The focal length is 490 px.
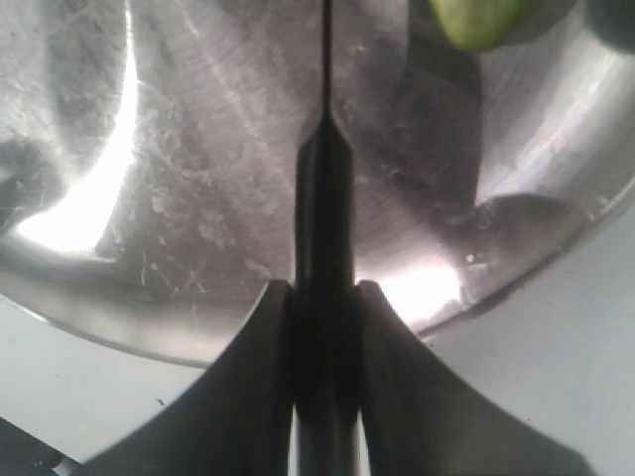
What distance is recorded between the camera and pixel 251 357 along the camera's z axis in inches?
3.43

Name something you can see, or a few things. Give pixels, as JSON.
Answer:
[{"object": "knife", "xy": [324, 208]}]

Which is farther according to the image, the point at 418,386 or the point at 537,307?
the point at 537,307

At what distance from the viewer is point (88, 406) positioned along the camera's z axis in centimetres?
21.6

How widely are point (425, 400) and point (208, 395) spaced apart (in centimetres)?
3.3

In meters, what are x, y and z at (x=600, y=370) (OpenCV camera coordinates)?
(0.079, 0.044, 0.138)

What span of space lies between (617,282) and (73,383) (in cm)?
20.7

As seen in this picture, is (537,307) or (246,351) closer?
(246,351)

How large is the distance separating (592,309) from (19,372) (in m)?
0.226

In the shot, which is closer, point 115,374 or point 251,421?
point 251,421

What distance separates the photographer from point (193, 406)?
0.241 ft

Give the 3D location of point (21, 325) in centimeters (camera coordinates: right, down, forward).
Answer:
(-12.2, 4.6, 20.4)

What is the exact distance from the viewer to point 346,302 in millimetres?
110

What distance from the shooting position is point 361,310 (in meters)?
0.103

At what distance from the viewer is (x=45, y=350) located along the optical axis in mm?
207

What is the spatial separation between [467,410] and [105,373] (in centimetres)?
17.6

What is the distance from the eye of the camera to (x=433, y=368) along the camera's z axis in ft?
0.266

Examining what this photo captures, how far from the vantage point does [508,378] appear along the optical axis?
14.7 cm
